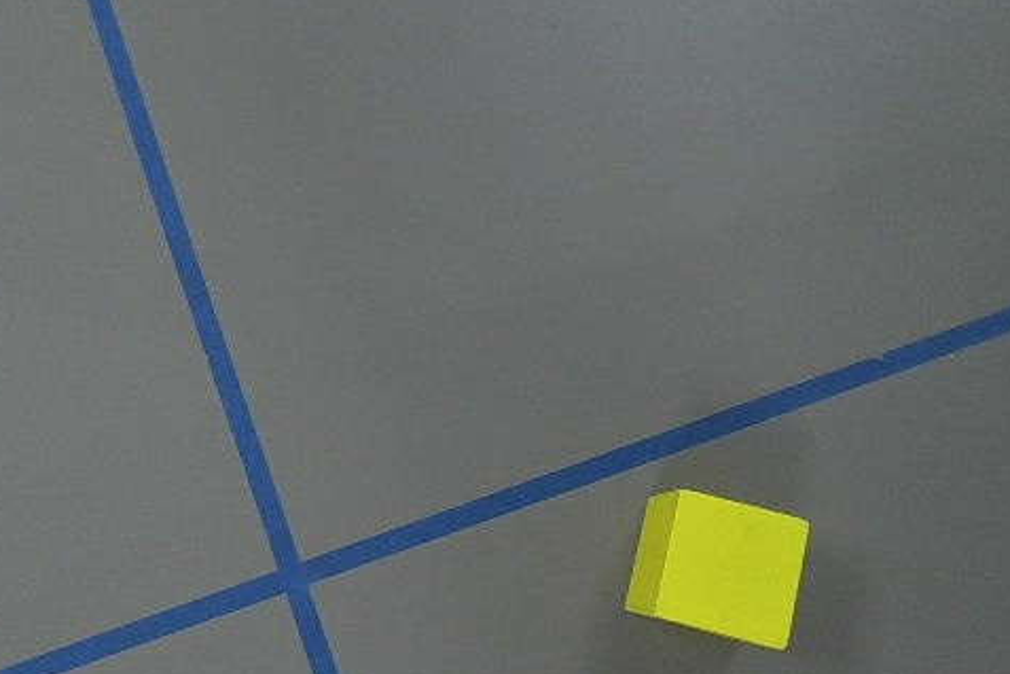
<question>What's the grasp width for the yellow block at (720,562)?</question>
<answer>approximately 0.059 m</answer>
